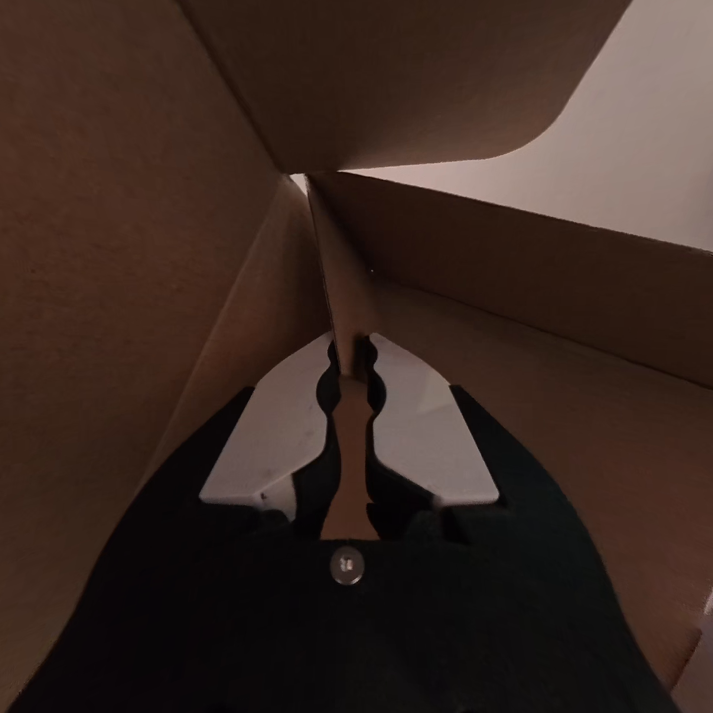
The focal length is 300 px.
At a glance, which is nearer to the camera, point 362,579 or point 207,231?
point 362,579

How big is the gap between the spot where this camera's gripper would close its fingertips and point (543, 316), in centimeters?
9.3

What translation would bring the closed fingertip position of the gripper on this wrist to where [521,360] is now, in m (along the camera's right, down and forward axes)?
(0.094, 0.011, 0.025)

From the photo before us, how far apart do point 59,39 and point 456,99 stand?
67 mm

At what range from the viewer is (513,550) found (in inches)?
2.17

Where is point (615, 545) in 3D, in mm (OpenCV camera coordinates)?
(128, 94, 148)

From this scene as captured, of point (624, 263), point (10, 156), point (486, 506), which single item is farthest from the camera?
point (624, 263)

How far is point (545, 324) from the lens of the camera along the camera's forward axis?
0.506 feet

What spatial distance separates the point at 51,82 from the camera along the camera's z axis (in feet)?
0.13

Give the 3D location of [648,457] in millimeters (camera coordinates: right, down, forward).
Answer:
(144, 50, 147)

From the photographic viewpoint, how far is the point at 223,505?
6.3 centimetres

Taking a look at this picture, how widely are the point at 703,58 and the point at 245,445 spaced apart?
305 mm

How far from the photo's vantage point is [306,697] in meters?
0.04

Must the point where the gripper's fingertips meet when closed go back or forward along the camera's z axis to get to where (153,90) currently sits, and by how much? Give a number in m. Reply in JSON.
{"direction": "back", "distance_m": 0.093}

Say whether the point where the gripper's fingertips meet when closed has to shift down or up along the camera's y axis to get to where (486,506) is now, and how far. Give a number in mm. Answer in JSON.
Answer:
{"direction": "down", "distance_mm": 40}

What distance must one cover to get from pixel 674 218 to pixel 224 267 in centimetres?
22.7

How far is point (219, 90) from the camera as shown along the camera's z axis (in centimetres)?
6.2

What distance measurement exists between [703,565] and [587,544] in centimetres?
15.2

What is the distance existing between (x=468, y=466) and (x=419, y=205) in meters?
0.09

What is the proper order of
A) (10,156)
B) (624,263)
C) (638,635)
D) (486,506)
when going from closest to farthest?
(10,156)
(486,506)
(624,263)
(638,635)

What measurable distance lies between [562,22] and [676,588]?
22.1 centimetres

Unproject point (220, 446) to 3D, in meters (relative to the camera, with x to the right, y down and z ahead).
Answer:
(-0.034, 0.023, 0.075)

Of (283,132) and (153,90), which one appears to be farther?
(283,132)

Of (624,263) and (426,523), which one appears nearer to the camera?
(426,523)

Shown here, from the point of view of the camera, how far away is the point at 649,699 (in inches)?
1.57

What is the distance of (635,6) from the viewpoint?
0.18 metres

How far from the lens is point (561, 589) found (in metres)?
0.05
